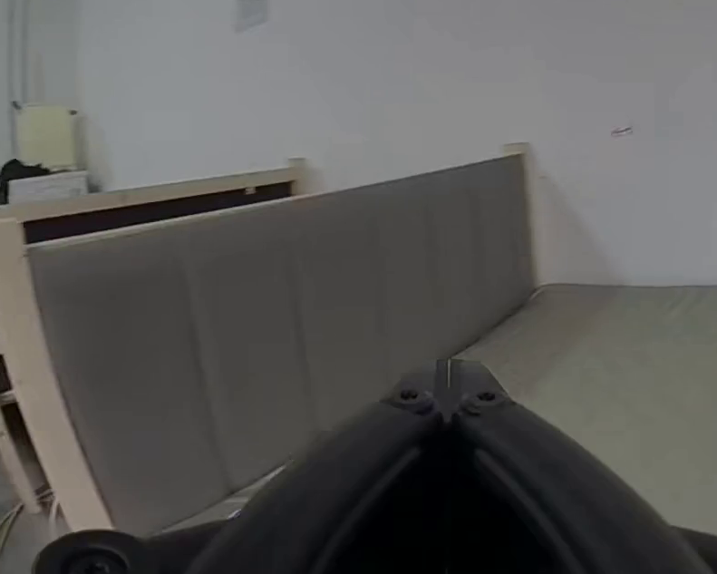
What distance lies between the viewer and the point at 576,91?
1128mm

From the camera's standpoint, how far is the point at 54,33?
3.227 m

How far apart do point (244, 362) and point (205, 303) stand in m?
0.094

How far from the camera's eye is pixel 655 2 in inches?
36.27

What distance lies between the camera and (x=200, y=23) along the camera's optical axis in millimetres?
2064

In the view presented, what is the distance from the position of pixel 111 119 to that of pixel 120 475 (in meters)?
2.940

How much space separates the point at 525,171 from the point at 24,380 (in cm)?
115.0

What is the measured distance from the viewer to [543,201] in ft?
4.216

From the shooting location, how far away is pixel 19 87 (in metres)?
3.218

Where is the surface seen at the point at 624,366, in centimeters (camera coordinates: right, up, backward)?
(44.3, -15.8, -81.1)

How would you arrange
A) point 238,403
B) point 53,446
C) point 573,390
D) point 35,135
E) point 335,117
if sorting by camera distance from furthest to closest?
point 35,135
point 335,117
point 573,390
point 238,403
point 53,446

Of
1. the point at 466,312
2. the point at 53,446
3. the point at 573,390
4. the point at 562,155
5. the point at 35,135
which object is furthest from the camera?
the point at 35,135

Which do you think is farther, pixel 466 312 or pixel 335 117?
pixel 335 117

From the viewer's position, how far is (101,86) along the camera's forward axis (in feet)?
9.626

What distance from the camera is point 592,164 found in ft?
3.826

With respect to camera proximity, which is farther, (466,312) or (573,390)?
(466,312)

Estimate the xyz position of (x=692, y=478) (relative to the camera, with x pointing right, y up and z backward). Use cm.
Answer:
(37.0, -25.3, -50.7)

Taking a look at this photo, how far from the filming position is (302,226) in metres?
0.707

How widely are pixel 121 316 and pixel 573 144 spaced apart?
1098 mm

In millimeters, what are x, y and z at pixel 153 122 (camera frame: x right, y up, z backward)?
(-1114, 801, -2532)

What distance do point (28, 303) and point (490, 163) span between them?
37.01 inches

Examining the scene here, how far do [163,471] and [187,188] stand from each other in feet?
3.433

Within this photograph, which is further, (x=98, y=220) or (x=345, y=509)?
(x=98, y=220)
